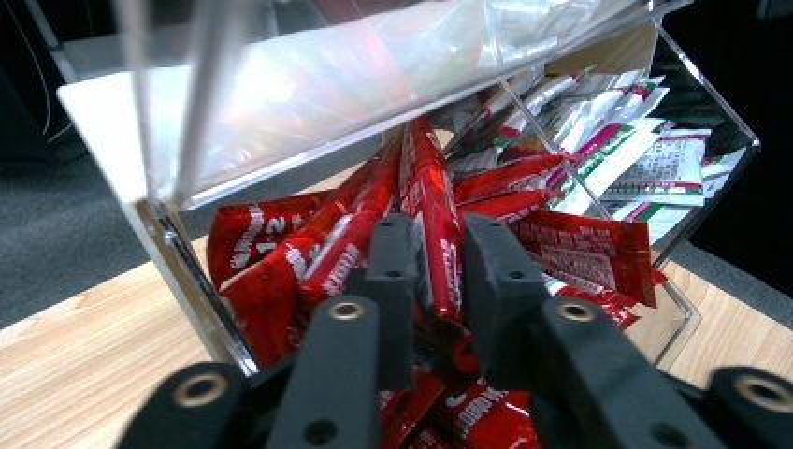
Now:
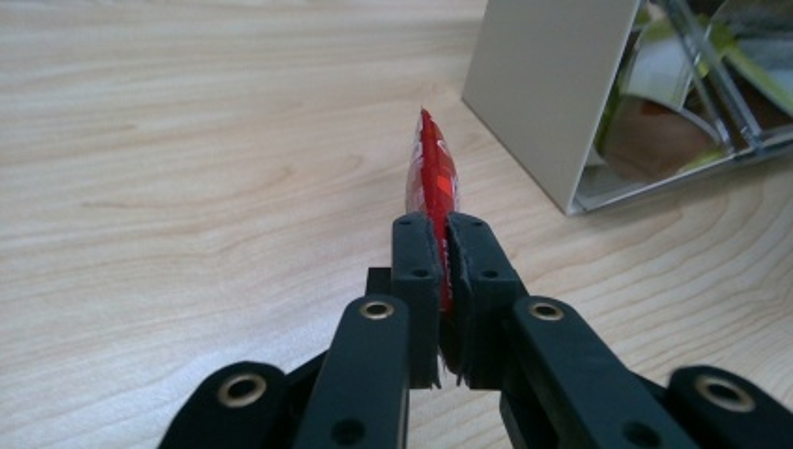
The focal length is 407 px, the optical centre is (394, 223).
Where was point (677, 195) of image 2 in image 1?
out of view
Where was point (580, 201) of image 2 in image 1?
out of view
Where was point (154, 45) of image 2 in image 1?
out of view
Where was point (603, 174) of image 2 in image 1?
out of view
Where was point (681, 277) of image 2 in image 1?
out of view
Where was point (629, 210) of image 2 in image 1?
out of view
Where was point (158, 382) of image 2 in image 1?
out of view
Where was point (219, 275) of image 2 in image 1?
out of view
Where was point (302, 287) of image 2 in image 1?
out of view
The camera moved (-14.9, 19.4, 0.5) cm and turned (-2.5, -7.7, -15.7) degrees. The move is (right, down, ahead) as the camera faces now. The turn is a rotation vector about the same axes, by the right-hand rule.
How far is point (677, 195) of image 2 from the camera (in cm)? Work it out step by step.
In image 1: out of view, so can't triangulate
Depth by eye: about 26.3 cm
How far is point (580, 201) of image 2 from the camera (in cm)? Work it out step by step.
In image 1: out of view, so can't triangulate
Depth by eye: about 23.4 cm
